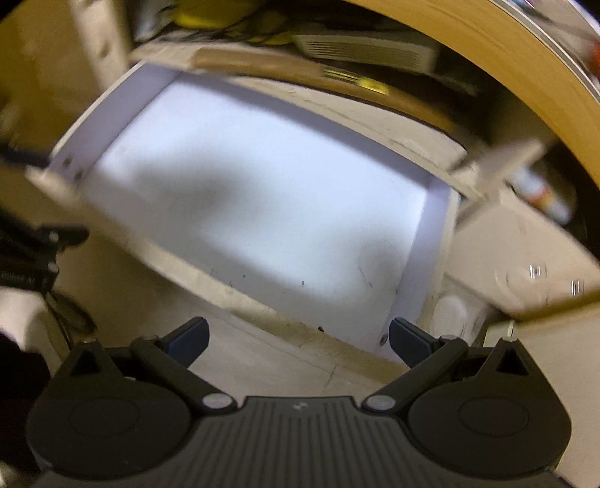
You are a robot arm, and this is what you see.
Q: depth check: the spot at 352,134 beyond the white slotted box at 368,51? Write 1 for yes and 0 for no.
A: 1
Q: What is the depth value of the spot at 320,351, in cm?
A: ~16.6 centimetres.
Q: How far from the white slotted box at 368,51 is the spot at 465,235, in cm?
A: ~21.5 centimetres.
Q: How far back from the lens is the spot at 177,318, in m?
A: ~0.332 metres.
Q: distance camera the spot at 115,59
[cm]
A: ~23.7 centimetres.
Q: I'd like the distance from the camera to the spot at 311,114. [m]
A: ~0.341 metres.
